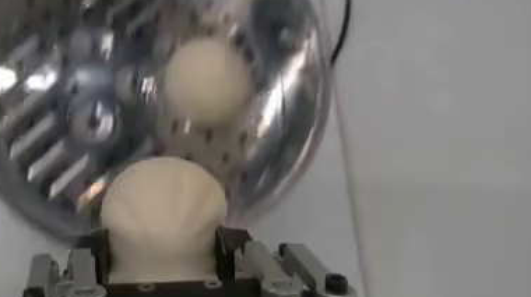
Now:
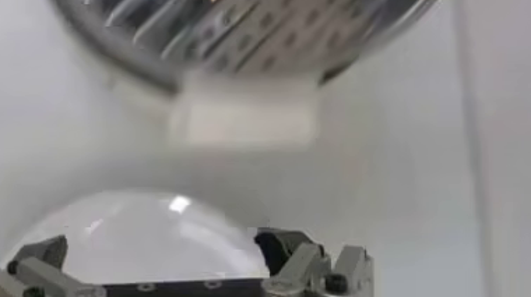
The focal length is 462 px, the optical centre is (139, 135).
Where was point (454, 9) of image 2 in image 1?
[342, 144]
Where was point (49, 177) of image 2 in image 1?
out of view
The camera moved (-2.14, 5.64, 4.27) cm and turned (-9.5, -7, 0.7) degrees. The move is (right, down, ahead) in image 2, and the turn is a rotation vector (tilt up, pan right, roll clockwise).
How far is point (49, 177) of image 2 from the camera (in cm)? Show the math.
In image 1: out of view, so can't triangulate
Depth ≈ 46.7 cm
